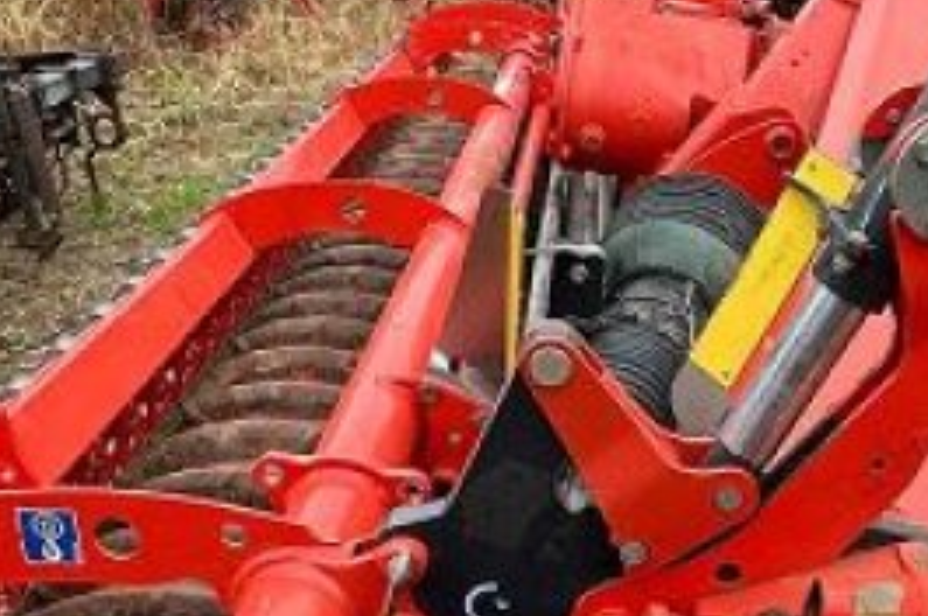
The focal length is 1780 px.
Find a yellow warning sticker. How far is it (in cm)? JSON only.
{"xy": [772, 267], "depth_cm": 182.7}
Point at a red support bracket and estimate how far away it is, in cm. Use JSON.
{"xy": [635, 456], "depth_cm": 171.3}
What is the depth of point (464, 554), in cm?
179.7
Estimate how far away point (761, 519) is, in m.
1.740
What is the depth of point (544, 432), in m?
1.730
